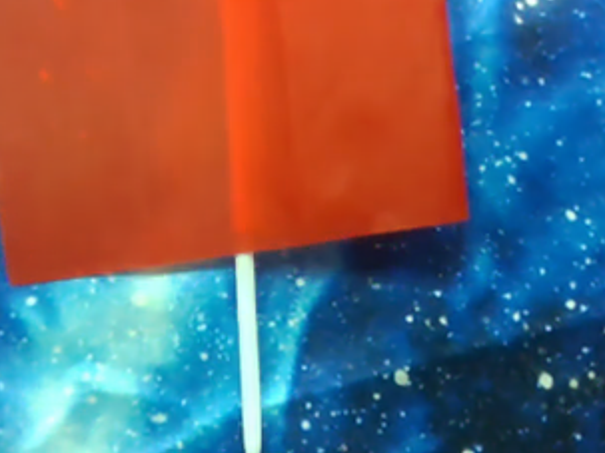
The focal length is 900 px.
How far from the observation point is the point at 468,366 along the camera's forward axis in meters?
0.275

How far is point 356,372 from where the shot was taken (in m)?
0.269

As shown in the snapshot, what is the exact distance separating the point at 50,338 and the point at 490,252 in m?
0.132

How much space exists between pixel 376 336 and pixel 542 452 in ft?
0.208

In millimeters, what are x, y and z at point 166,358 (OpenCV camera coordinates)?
(-39, 38, 258)

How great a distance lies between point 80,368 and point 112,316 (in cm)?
1.7

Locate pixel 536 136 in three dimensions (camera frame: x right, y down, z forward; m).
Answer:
(0.071, -0.027, 0.279)

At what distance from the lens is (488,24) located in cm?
27.7

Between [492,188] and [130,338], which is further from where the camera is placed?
[492,188]

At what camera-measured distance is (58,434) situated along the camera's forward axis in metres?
0.252

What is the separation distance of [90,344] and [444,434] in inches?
4.28

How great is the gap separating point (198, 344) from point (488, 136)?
107mm

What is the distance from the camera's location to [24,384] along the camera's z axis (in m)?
0.250

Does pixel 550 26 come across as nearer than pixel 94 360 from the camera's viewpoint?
No

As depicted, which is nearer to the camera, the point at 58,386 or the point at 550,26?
the point at 58,386

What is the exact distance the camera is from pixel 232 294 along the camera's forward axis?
26.1 cm

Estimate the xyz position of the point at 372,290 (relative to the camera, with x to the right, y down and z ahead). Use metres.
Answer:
(0.021, 0.019, 0.270)

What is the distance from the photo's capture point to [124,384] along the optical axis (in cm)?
25.6

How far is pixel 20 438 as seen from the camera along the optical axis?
25.0 cm

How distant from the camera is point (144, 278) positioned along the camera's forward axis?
0.257 metres

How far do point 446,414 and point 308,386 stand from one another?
0.143 ft
